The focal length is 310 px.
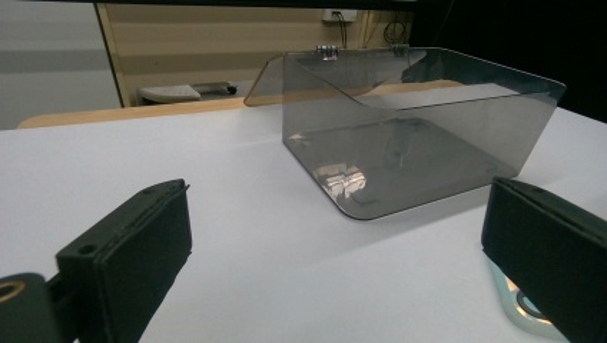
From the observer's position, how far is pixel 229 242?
228 millimetres

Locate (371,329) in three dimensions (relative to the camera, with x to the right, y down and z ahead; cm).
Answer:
(3.9, 9.1, 17.8)

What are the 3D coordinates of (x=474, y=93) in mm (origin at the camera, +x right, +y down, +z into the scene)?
(203, -93, 368)

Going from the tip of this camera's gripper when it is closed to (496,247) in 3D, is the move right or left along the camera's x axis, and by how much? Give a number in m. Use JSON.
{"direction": "right", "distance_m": 0.045}

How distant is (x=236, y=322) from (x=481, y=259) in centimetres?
17.9

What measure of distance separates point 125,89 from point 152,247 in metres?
1.433

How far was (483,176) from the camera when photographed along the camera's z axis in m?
0.298

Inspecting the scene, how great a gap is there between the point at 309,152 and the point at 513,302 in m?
0.192

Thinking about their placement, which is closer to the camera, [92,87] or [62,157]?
[62,157]

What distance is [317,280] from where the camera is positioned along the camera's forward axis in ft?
0.668

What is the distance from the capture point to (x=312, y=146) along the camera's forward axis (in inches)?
11.35

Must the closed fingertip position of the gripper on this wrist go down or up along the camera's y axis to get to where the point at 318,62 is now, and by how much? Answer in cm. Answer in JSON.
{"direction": "up", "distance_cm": 13.0}

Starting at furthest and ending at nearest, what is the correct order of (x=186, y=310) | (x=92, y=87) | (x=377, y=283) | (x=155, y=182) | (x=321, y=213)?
1. (x=92, y=87)
2. (x=155, y=182)
3. (x=321, y=213)
4. (x=377, y=283)
5. (x=186, y=310)

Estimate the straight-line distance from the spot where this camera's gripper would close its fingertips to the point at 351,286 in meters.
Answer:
0.113

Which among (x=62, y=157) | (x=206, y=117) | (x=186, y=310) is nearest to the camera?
(x=186, y=310)

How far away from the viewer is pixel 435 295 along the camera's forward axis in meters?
0.200

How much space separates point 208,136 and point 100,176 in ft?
0.388

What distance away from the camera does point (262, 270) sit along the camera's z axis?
20.8cm

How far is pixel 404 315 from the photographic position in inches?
7.35

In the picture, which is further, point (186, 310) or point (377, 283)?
point (377, 283)

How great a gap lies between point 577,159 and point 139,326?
487 mm

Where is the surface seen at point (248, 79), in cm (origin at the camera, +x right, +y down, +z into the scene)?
(-27.0, -44.7, 149.9)

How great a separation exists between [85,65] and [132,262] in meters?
1.407

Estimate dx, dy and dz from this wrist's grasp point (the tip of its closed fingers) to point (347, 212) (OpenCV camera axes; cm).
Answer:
(2.6, 2.6, 14.2)

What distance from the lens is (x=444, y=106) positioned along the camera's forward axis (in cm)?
21.8

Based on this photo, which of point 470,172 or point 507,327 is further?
point 470,172

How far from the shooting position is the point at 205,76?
1405mm
